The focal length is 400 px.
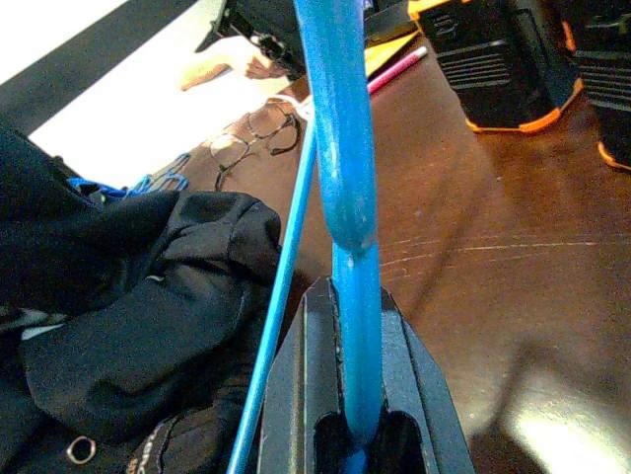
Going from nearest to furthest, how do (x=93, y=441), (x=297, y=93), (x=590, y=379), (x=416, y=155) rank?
(x=590, y=379) < (x=93, y=441) < (x=416, y=155) < (x=297, y=93)

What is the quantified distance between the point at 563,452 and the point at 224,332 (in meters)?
0.16

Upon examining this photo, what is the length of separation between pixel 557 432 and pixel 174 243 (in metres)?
0.21

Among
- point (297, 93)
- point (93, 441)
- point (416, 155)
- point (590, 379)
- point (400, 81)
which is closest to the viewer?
point (590, 379)

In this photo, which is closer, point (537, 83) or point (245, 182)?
point (537, 83)

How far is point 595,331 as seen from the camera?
0.475ft

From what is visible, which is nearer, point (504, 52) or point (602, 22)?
point (602, 22)

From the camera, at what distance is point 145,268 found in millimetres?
244

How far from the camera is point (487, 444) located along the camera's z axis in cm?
14.0

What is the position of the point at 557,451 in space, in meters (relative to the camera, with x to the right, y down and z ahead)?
(0.077, 0.072, 0.127)

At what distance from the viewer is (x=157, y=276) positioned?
0.23 m

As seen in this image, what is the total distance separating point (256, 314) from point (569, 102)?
0.22 metres

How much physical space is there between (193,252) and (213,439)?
0.335 feet

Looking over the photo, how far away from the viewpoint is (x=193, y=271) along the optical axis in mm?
229

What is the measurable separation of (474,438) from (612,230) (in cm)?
10.4

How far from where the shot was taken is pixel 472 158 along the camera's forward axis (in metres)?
0.26

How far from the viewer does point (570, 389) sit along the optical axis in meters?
0.14

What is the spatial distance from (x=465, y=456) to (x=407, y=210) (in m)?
0.21

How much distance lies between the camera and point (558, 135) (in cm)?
22.5

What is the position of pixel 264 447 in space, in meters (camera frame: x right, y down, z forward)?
(-0.008, 0.035, 0.063)

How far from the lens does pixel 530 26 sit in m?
0.20

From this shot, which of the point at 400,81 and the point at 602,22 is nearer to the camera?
the point at 602,22

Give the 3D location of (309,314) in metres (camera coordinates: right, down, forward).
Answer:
(-0.002, 0.018, 0.085)
